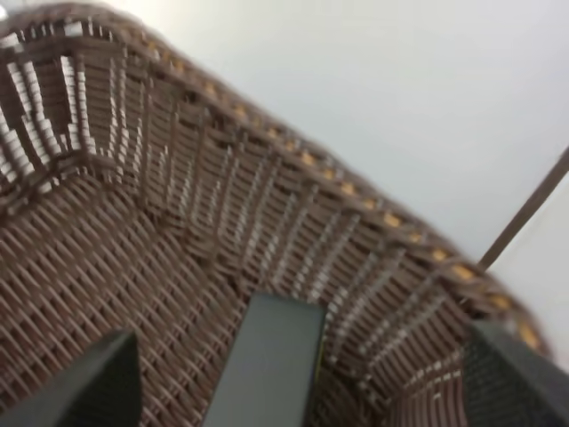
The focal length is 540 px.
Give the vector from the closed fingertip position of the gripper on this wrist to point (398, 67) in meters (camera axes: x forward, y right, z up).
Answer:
(0.185, 0.060, 0.113)

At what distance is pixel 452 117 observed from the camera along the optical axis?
299mm

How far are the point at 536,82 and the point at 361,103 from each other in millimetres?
98

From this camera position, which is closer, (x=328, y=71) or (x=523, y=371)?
(x=523, y=371)

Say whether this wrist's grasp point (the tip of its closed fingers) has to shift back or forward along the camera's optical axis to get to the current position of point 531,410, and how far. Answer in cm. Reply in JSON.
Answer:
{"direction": "back", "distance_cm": 3.8}

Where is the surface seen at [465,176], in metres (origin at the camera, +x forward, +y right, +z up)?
(0.309, 0.101, 0.022)

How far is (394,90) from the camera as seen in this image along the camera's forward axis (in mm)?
312

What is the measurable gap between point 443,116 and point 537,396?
237 mm

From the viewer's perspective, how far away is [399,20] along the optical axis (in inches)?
11.59

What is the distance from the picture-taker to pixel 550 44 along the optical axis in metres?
0.255

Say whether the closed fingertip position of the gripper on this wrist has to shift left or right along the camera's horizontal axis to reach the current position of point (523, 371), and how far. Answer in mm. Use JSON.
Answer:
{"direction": "right", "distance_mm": 37}

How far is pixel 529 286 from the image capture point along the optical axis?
311 millimetres

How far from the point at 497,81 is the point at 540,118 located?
28mm

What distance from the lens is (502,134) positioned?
28.7cm

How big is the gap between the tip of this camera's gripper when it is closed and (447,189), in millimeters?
223

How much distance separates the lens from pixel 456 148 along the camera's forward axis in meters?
0.305

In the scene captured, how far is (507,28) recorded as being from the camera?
0.263 m

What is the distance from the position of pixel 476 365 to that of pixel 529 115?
0.209m

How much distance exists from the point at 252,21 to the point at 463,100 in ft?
0.478

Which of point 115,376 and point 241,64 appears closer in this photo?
point 115,376

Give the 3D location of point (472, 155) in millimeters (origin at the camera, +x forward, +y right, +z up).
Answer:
(301, 103, 34)

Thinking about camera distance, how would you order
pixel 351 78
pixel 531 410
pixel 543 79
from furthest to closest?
pixel 351 78 > pixel 543 79 > pixel 531 410

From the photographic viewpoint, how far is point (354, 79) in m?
0.323

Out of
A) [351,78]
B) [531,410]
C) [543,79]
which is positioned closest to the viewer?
[531,410]

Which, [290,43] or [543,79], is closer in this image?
[543,79]

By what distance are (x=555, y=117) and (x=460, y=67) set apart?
53mm

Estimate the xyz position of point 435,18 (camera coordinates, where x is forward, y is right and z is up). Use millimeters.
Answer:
(282, 77, 102)
